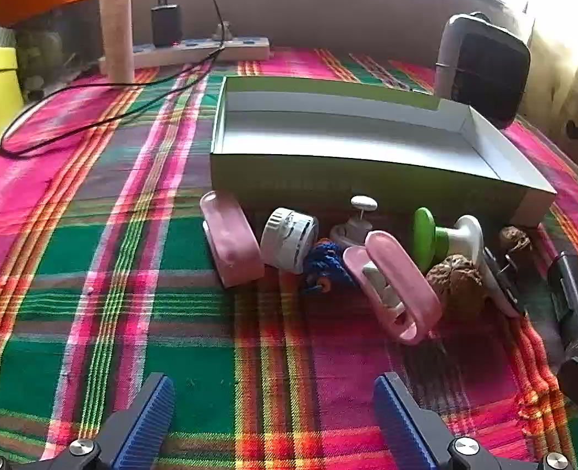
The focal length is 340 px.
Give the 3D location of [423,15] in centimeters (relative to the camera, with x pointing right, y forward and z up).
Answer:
(28.0, 56.4, 47.3)

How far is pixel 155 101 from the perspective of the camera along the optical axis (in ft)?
1.012

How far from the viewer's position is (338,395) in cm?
11.7

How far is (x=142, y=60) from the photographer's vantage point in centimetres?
42.3

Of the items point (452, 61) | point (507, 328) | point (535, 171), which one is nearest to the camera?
point (507, 328)

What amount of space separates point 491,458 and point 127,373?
5.03 inches

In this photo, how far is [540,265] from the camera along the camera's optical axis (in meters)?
0.187

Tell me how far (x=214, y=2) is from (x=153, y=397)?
0.675 meters

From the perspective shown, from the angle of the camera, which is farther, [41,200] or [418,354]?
[41,200]

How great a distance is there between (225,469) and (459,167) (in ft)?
0.903

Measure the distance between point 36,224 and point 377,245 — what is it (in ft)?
0.656

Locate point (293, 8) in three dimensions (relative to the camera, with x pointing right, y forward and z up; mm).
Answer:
(14, 557, 447)

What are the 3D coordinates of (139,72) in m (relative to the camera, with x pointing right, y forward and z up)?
(-0.207, 0.415, 0.243)

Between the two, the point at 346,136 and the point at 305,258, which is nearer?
the point at 305,258

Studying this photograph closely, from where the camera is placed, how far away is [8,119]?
31.0 centimetres

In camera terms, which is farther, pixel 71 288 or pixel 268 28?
pixel 268 28

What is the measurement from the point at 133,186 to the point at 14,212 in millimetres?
94

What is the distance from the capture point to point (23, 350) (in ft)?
0.371

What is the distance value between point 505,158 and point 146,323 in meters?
0.300

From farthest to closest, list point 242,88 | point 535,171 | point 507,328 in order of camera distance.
point 242,88 > point 535,171 > point 507,328

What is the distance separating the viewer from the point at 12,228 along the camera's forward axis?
0.555 ft

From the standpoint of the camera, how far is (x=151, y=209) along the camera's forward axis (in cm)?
18.6

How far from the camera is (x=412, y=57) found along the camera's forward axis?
24.69 inches
